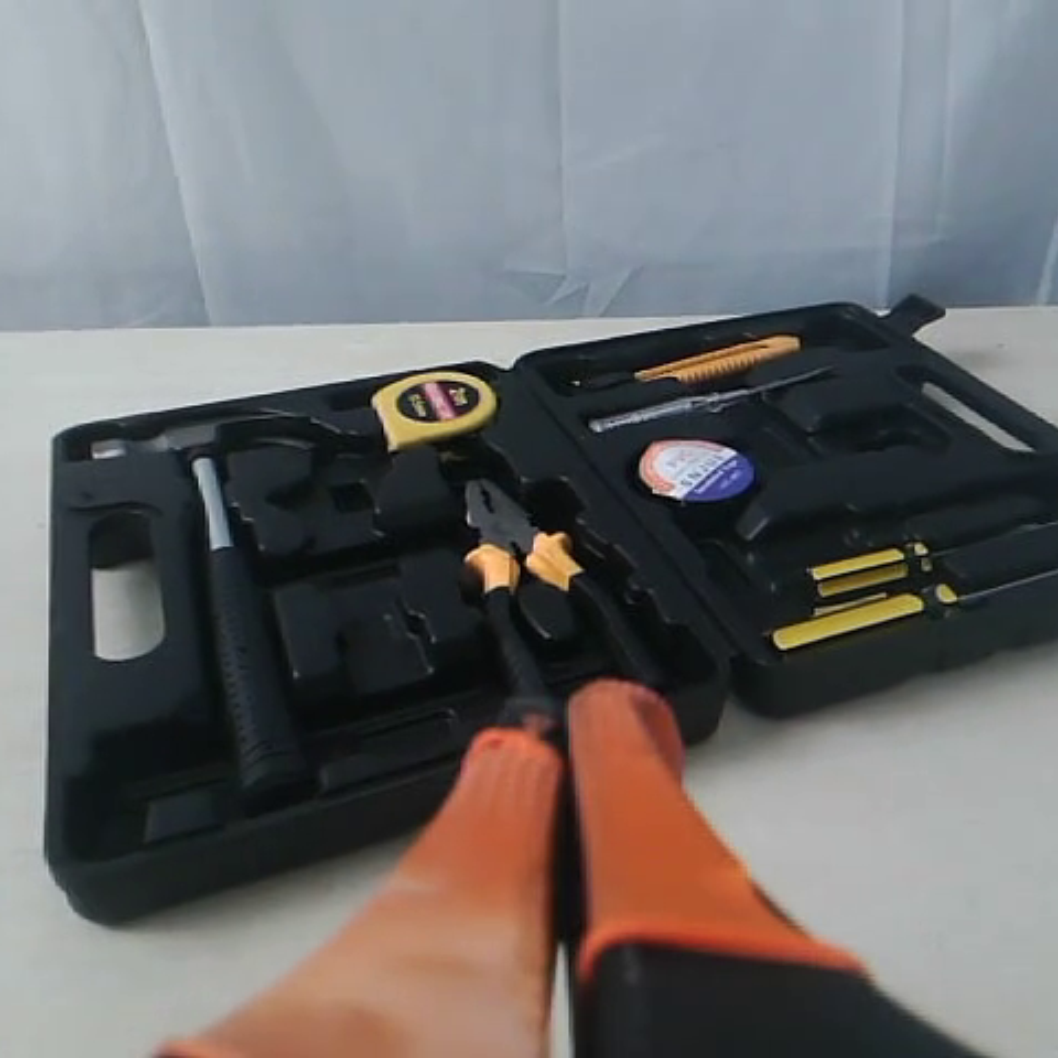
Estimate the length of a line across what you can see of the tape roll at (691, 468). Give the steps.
Physical span ~ 5.0 cm
Opposite edges: (638, 472), (754, 472)
Apparent span = 754 - 638 = 116 px
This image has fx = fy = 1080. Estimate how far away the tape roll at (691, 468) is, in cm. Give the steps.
Depth = focal length * physical span / apparent span = 1080 * 5.0 / 116 = 46.6 cm
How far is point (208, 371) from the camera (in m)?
0.611
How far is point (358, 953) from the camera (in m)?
0.070
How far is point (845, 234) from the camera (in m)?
0.726
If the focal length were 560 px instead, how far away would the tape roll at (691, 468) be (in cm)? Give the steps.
Depth = focal length * physical span / apparent span = 560 * 5.0 / 116 = 24.1 cm
